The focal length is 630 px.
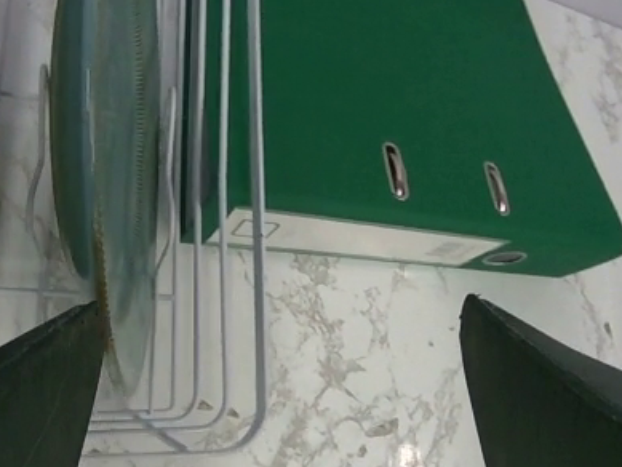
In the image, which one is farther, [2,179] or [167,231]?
[167,231]

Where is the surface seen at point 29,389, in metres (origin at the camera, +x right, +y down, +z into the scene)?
(-0.048, 0.027, 0.105)

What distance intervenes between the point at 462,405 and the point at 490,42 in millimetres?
287

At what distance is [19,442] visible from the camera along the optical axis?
101 mm

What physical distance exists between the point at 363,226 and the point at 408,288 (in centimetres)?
10.0

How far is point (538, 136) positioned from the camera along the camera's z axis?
0.475m

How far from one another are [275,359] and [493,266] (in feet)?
0.591

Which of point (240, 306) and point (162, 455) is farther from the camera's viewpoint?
point (240, 306)

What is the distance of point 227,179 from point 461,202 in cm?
15.5

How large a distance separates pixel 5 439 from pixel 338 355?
32.7 centimetres

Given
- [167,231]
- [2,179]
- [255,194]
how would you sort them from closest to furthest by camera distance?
1. [255,194]
2. [2,179]
3. [167,231]

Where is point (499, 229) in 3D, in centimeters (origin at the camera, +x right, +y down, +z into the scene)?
(12.1, -0.2, 40.8)

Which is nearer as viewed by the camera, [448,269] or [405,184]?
[405,184]

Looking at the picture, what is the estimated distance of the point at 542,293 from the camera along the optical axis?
0.510m

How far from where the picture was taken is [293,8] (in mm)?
424

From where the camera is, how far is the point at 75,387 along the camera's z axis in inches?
5.01

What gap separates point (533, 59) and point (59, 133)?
44.8 centimetres

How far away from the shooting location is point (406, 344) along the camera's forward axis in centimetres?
43.9

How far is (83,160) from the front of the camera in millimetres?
186

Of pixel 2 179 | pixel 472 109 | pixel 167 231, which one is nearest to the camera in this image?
pixel 2 179

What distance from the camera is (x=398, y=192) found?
38.1 centimetres

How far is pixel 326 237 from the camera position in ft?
1.251

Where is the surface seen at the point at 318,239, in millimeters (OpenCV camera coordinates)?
(5, 4, 383)
